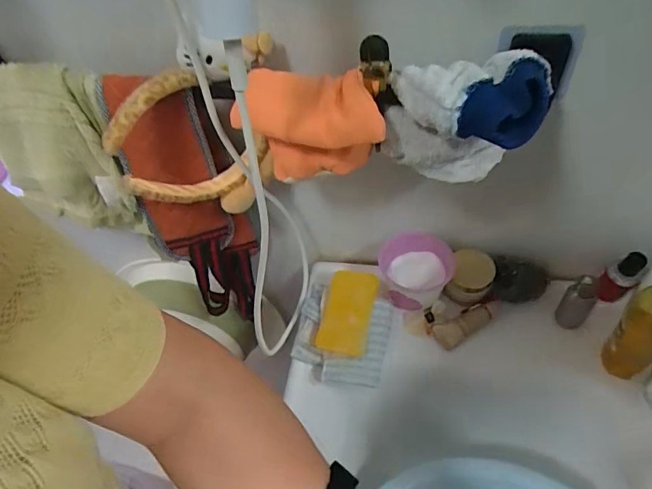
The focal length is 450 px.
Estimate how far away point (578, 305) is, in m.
0.505
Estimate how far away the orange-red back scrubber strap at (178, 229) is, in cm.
55.1
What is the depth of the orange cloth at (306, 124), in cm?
40.2
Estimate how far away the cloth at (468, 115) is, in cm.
36.5
